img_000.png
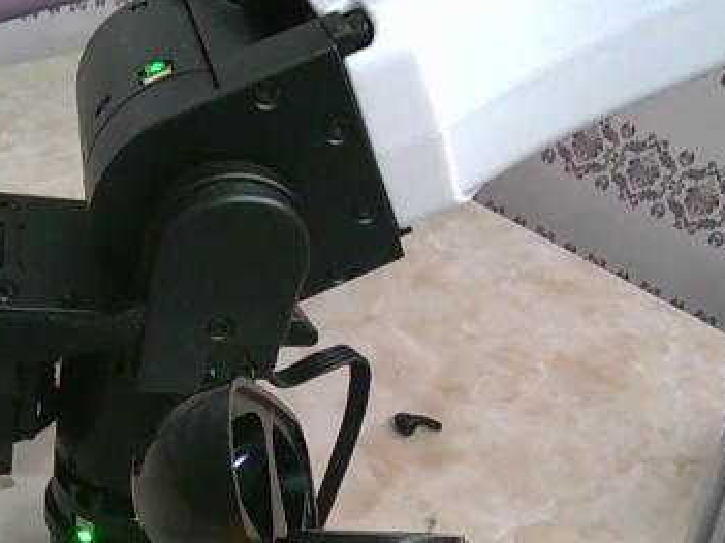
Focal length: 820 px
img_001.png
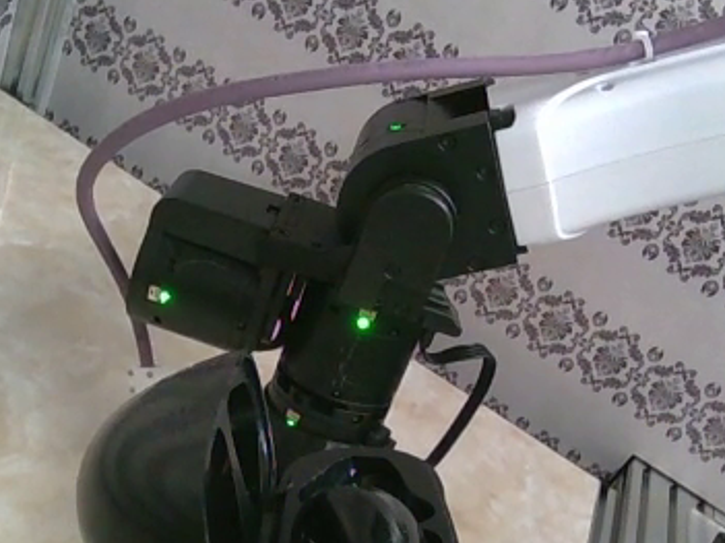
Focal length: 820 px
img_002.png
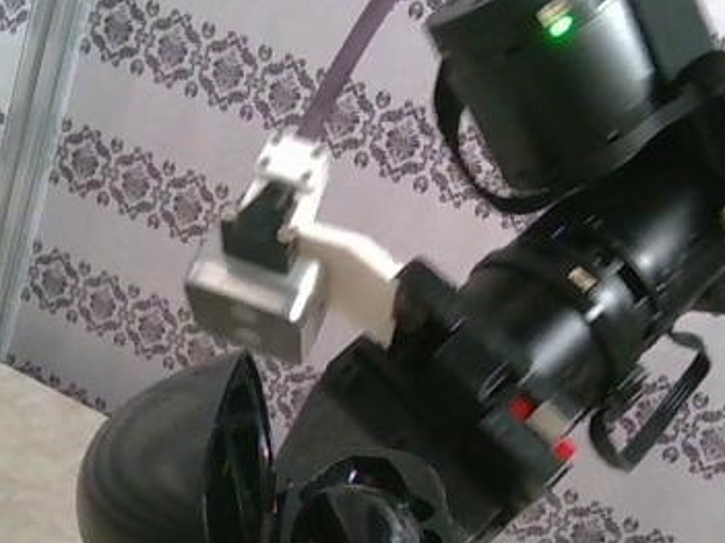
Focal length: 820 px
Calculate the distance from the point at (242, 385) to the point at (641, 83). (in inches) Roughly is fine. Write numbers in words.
Eight inches
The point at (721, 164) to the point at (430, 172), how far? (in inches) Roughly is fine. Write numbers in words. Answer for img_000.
Twenty-five inches
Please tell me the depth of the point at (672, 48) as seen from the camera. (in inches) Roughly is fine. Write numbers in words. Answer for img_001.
Twelve inches
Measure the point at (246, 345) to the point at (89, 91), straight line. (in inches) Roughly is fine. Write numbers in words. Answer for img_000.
Three inches
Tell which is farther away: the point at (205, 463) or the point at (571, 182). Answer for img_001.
The point at (571, 182)
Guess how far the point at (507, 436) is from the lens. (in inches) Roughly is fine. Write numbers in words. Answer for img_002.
Eight inches
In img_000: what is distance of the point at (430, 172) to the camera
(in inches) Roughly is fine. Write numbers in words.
Seven inches
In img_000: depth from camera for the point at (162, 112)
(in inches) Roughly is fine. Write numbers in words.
Seven inches
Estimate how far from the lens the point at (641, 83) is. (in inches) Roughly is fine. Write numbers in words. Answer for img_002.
Ten inches
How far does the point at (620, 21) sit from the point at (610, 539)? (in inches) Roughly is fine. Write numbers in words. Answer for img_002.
Twenty-four inches
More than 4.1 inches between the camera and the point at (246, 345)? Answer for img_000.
Yes
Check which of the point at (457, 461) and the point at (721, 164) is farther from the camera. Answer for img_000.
The point at (721, 164)
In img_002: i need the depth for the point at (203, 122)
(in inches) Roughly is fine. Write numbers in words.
Thirty-one inches
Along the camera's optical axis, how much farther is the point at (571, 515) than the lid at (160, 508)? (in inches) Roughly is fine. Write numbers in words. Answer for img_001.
Twenty-three inches
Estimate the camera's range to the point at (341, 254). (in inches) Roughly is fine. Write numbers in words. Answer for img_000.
Eight inches
